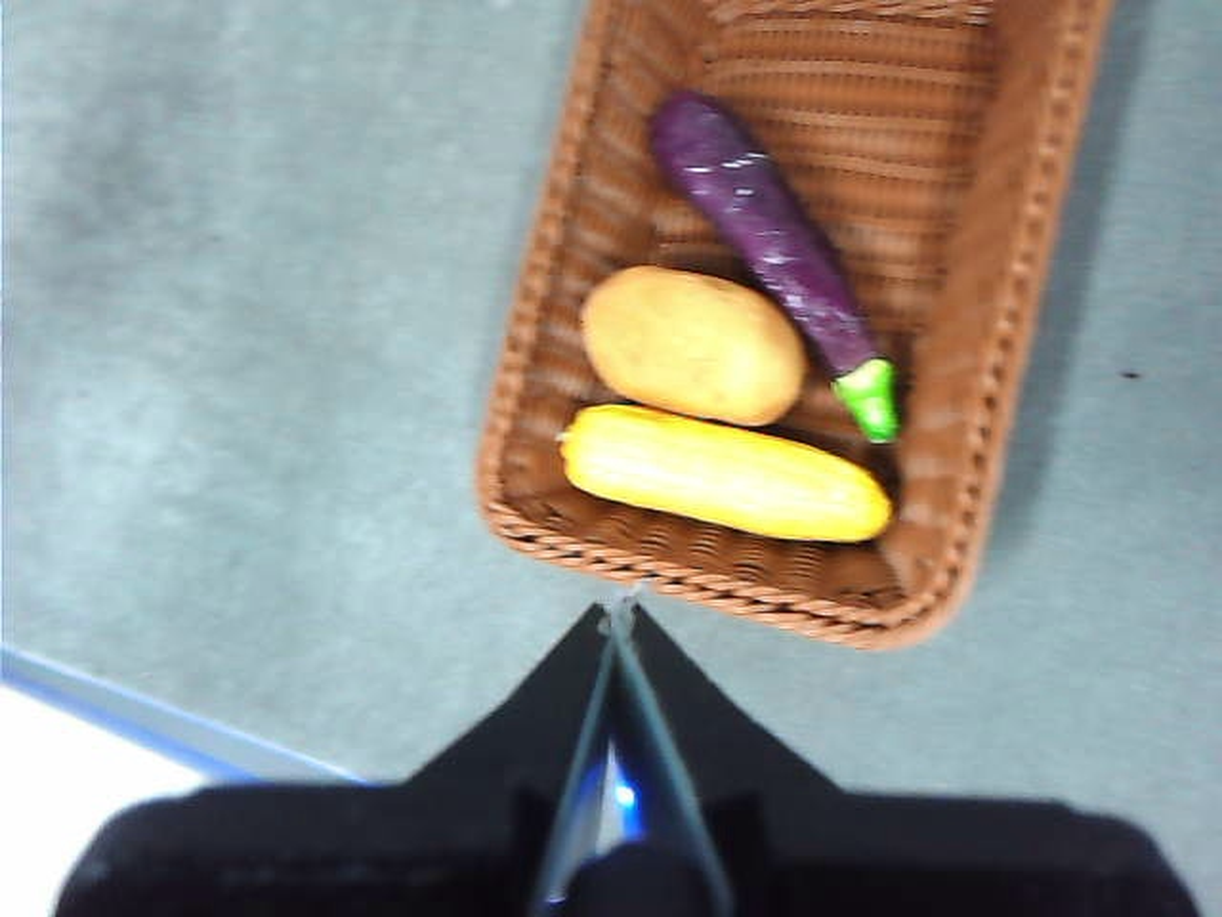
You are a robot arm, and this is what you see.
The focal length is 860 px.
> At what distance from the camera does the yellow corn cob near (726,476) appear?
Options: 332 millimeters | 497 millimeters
332 millimeters
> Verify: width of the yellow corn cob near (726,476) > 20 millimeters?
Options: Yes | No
Yes
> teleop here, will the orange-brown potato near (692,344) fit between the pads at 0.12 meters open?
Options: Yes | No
Yes
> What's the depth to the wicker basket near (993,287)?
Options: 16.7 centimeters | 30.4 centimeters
30.4 centimeters
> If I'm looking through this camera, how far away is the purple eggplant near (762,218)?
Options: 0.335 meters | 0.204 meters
0.335 meters
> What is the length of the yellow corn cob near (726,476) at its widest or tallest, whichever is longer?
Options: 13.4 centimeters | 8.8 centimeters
13.4 centimeters
